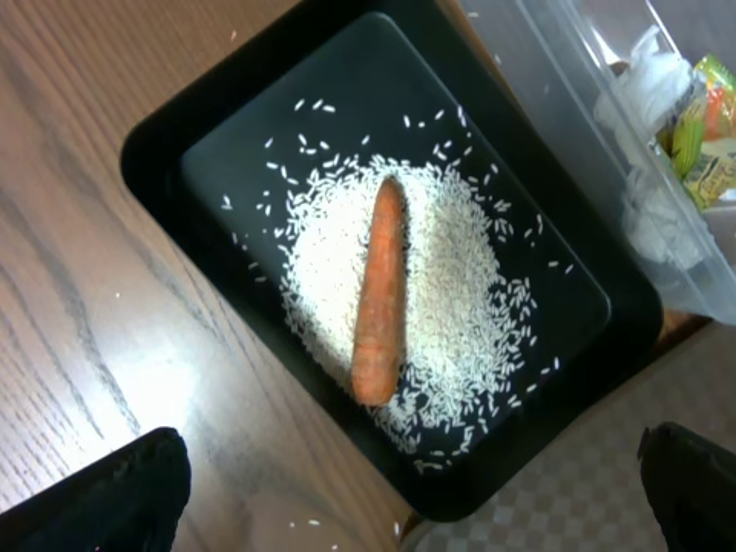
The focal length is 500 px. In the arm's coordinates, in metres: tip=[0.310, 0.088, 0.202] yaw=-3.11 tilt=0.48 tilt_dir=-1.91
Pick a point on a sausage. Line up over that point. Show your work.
Sausage: at (379, 292)
Spot straight below the gripper: (346, 329)
Offset right in the picture ~ 0.018 m
Offset up in the picture ~ 0.023 m
Picture right, in the arm's axes = (cos(yaw), sin(yaw)) = (cos(-3.11), sin(-3.11)) = (-1.000, -0.032)
Picture up, in the arm's axes = (-sin(yaw), cos(yaw)) = (0.032, -1.000)
Move = offset right * picture right + offset up * picture up = 0.018 * (-1.000, -0.032) + 0.023 * (0.032, -1.000) = (-0.017, -0.024) m
Target = tip + move = (0.310, 0.088) + (-0.017, -0.024) = (0.293, 0.064) m
Distance to move = sqrt((-0.017)**2 + (-0.024)**2) = 0.029 m
Lined up already (within 0.02 m)? 0.029 >= 0.02, so no
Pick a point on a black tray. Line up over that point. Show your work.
Black tray: at (224, 115)
Spot straight below the gripper: (346, 329)
Offset right in the picture ~ -0.070 m
Offset up in the picture ~ 0.123 m
Picture right, in the arm's axes = (cos(yaw), sin(yaw)) = (cos(-3.11), sin(-3.11)) = (-1.000, -0.032)
Picture up, in the arm's axes = (-sin(yaw), cos(yaw)) = (0.032, -1.000)
Move = offset right * picture right + offset up * picture up = -0.070 * (-1.000, -0.032) + 0.123 * (0.032, -1.000) = (0.074, -0.121) m
Target = tip + move = (0.310, 0.088) + (0.074, -0.121) = (0.384, -0.033) m
Distance to move = sqrt(0.074**2 + (-0.121)**2) = 0.142 m
Lined up already (within 0.02 m)? 0.142 >= 0.02, so no
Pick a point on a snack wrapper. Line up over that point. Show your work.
Snack wrapper: at (715, 131)
Spot straight below the gripper: (346, 329)
Offset right in the picture ~ 0.200 m
Offset up in the picture ~ 0.115 m
Picture right, in the arm's axes = (cos(yaw), sin(yaw)) = (cos(-3.11), sin(-3.11)) = (-1.000, -0.032)
Picture up, in the arm's axes = (-sin(yaw), cos(yaw)) = (0.032, -1.000)
Move = offset right * picture right + offset up * picture up = 0.200 * (-1.000, -0.032) + 0.115 * (0.032, -1.000) = (-0.196, -0.121) m
Target = tip + move = (0.310, 0.088) + (-0.196, -0.121) = (0.114, -0.033) m
Distance to move = sqrt((-0.196)**2 + (-0.121)**2) = 0.230 m
Lined up already (within 0.02 m)? 0.230 >= 0.02, so no
